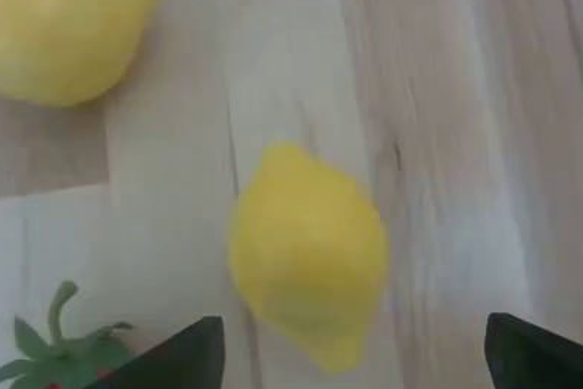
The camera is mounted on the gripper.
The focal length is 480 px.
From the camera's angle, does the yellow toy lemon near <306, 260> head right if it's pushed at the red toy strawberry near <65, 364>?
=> No
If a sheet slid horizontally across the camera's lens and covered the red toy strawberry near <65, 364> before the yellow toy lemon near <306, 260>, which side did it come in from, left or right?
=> Left
